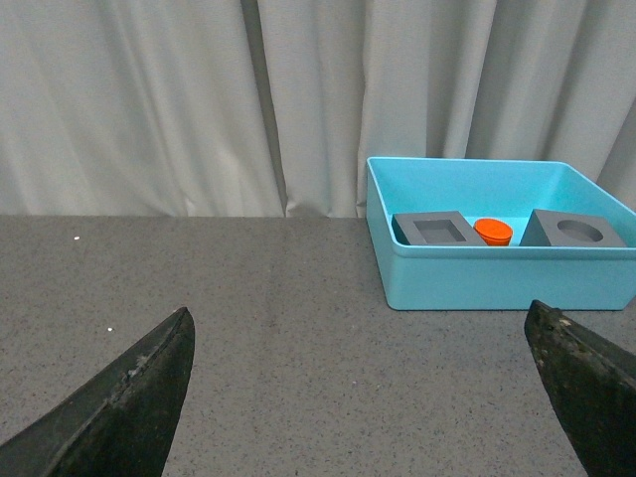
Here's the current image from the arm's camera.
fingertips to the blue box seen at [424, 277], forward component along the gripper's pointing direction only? 288 mm.
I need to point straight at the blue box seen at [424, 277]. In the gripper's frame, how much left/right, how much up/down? Right 111 mm / down 188 mm.
